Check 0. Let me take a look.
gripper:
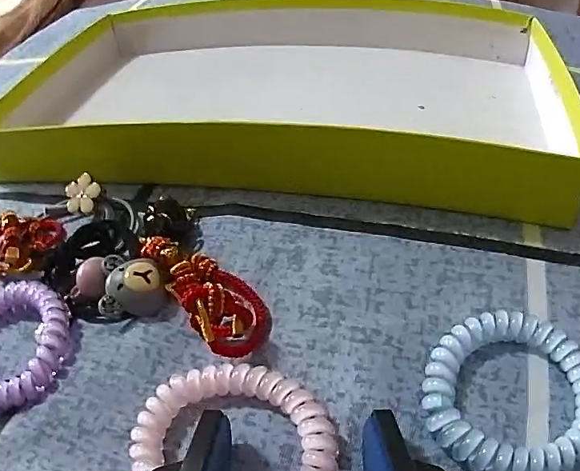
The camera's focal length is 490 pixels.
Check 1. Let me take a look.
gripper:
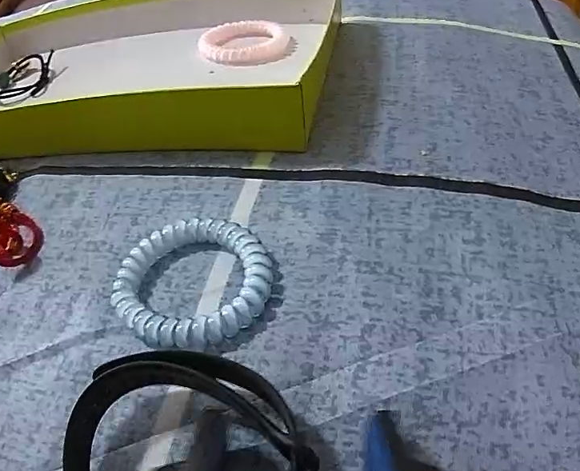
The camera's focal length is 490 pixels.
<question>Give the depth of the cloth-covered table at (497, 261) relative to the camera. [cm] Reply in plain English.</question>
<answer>It's about 15.7 centimeters away.</answer>
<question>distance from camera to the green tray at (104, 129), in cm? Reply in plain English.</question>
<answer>That's 21.2 centimeters.</answer>
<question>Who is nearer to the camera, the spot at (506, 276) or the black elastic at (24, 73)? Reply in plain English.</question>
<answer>The spot at (506, 276), I think.</answer>
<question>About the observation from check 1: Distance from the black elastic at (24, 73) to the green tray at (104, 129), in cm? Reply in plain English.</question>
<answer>The distance is about 16.6 centimeters.</answer>
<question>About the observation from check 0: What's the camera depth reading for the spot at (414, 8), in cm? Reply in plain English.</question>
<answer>Looks like 26.1 centimeters.</answer>
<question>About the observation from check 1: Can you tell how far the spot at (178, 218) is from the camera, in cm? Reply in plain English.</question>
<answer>Estimated at 18.7 centimeters.</answer>
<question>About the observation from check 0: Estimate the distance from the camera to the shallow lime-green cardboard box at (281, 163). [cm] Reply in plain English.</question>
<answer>That's 17.8 centimeters.</answer>
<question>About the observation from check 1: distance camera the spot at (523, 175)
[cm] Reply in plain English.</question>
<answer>Roughly 18.6 centimeters.</answer>
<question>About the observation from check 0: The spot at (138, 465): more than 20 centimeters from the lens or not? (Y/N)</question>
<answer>N</answer>
